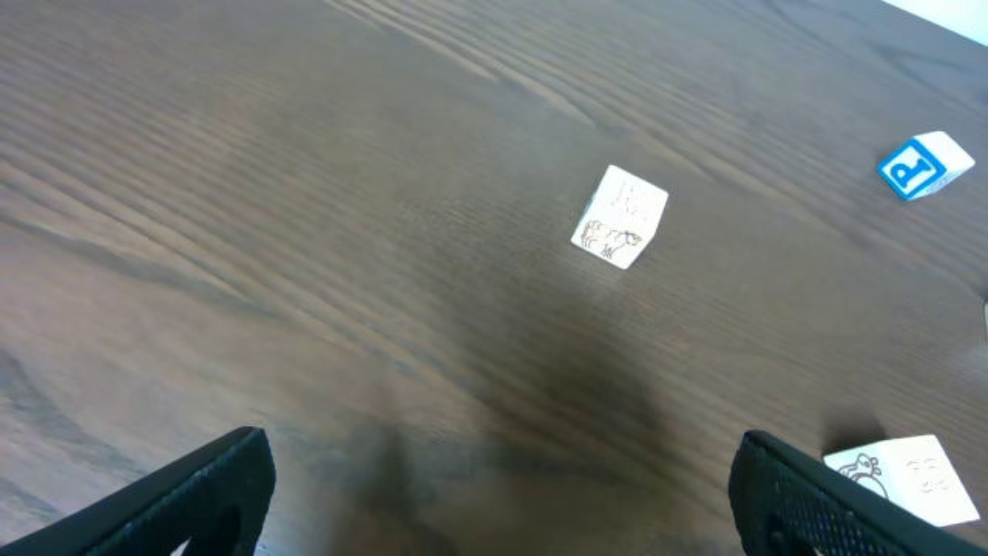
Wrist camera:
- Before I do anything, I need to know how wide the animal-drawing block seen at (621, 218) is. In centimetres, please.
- 3.1 cm
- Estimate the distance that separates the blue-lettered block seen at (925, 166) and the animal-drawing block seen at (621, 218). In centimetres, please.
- 22.8 cm
